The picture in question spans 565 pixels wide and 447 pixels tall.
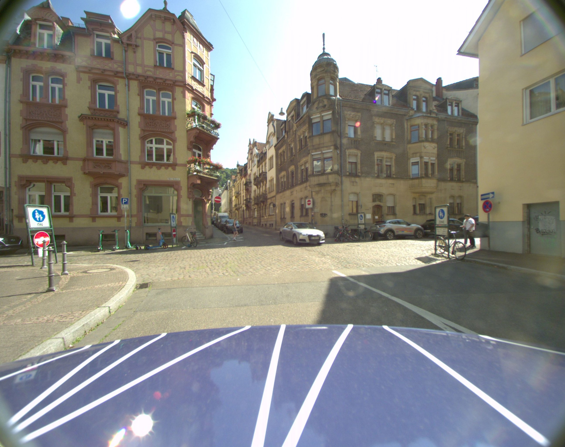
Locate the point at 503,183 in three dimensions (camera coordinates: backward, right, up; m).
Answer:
(-8.44, 9.37, 1.77)

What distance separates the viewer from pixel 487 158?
29.5ft

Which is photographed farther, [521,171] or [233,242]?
[233,242]

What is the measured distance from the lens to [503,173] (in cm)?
844

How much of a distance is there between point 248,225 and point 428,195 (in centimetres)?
3194

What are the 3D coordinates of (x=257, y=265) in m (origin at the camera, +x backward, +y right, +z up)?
(-7.39, -0.97, -1.49)

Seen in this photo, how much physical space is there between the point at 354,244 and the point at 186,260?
32.5 ft

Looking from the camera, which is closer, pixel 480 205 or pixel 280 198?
pixel 480 205

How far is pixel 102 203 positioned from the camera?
15923 millimetres

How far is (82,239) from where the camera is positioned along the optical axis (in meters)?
13.0

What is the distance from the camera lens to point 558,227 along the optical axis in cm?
721

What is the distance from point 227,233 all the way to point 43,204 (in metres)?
13.7

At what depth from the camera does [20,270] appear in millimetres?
6987

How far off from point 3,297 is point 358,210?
18999mm

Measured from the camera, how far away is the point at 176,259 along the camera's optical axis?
8855 millimetres

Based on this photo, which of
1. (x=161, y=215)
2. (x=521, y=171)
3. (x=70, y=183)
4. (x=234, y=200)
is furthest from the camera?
(x=234, y=200)

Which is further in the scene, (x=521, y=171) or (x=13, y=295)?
(x=521, y=171)

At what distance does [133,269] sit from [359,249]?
10.4 metres

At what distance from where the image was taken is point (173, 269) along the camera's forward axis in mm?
7200

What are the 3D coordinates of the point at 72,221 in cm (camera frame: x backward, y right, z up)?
(-1290, -1376, 26)

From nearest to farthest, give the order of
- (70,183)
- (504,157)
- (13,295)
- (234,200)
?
(13,295) < (504,157) < (70,183) < (234,200)

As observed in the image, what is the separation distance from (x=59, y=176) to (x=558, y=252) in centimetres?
2535

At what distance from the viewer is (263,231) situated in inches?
1014
